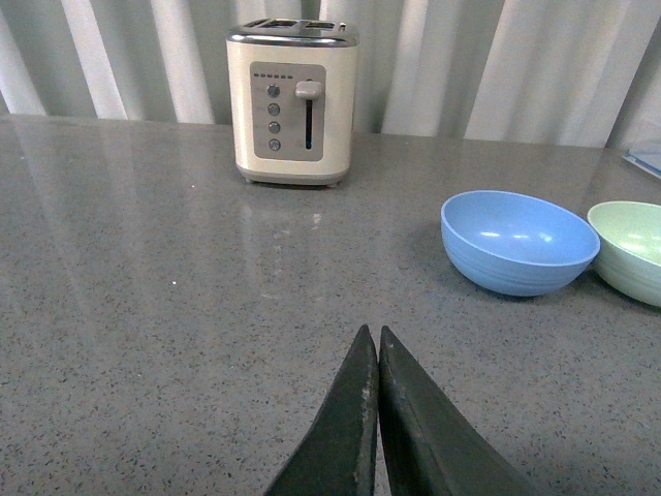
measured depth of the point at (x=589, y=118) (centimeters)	74.0
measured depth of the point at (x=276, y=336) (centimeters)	31.5
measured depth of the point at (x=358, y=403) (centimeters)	7.2
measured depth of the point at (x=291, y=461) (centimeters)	6.1
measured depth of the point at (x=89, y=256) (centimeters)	39.3
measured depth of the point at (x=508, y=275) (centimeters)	32.3
